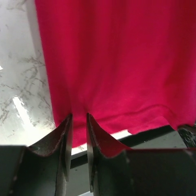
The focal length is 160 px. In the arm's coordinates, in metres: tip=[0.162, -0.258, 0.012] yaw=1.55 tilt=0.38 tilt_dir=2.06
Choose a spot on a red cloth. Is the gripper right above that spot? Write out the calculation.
Red cloth: pixel (123, 61)
Going straight down, the gripper lands at: (77, 117)
Offset right in the picture ≈ 0.039 m
Offset up in the picture ≈ 0.051 m
Picture right, in the arm's axes = (cos(yaw), sin(yaw)) = (cos(1.55), sin(1.55)) = (0.021, 1.000)
Picture up, in the arm's axes = (-sin(yaw), cos(yaw)) = (-1.000, 0.021)
Move = offset right * picture right + offset up * picture up = 0.039 * (0.021, 1.000) + 0.051 * (-1.000, 0.021) = (-0.050, 0.040) m
Target = tip + move = (0.162, -0.258) + (-0.050, 0.040) = (0.112, -0.218) m
Length of the move = sqrt((-0.050)^2 + 0.040^2) = 0.064 m
Lined up (within 0.02 m)? 0.064 >= 0.02, so no
